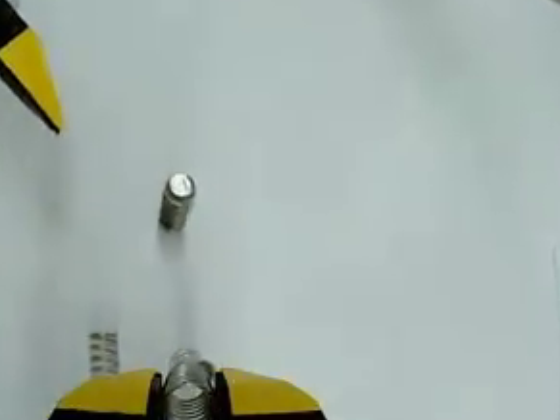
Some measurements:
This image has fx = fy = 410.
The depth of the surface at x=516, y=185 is 14.2 in.
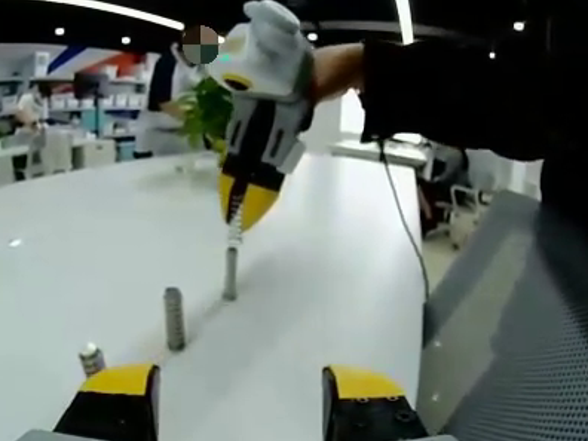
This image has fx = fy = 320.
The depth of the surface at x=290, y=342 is 10.7 in.
